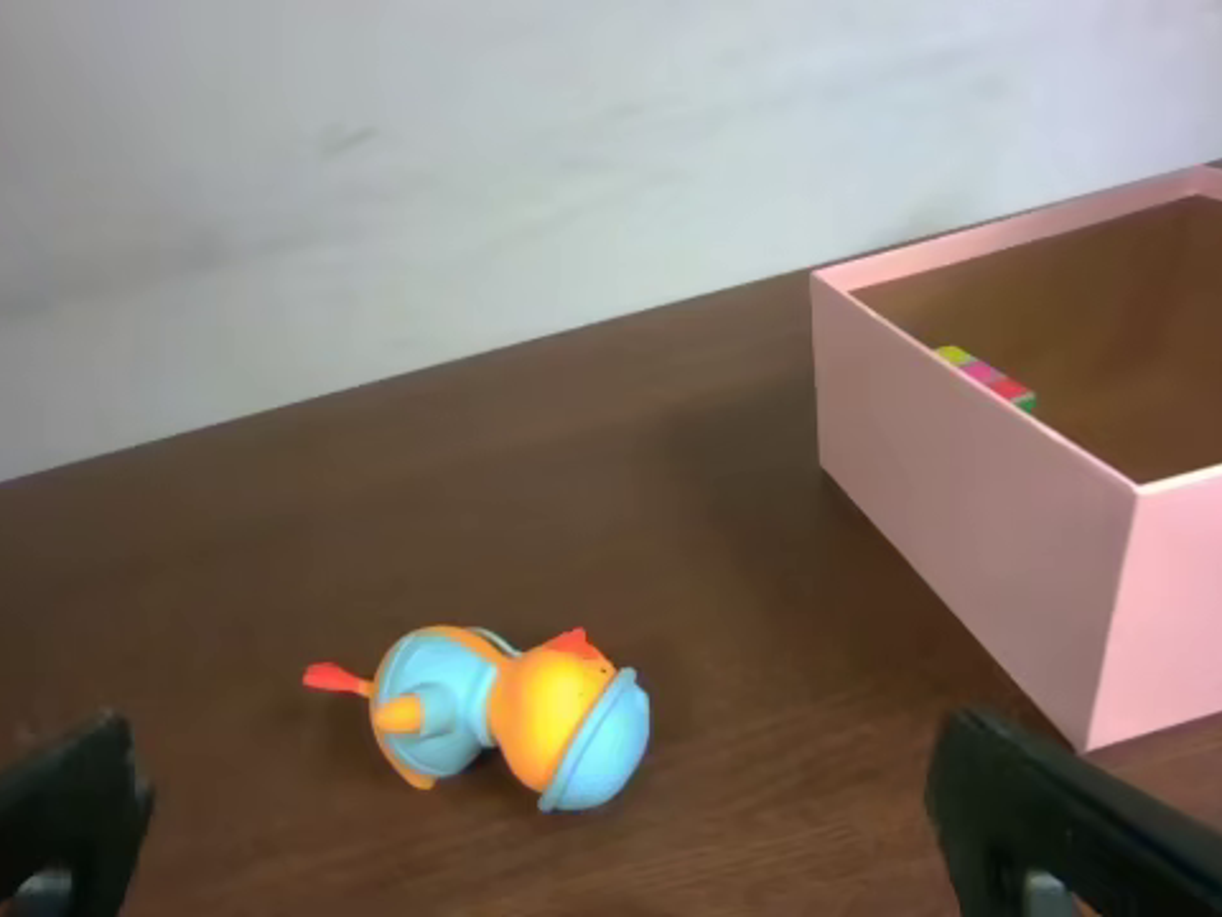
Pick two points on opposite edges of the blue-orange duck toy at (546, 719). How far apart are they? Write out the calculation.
True size ≈ 9.3 cm
Edge pixels: (372, 716), (646, 722)
Size in pixels = √((646 − 372)² + (722 − 716)²) = 274 px
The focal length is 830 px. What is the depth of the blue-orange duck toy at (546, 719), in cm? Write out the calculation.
Depth = focal length × true size / size in pixels = 830 × 9.3 / 274 = 28.2 cm
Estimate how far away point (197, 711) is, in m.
0.364
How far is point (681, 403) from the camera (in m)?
0.496
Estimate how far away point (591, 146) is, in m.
0.571
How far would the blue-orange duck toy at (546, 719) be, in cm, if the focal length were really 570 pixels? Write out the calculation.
Depth = focal length × true size / size in pixels = 570 × 9.3 / 274 = 19.3 cm
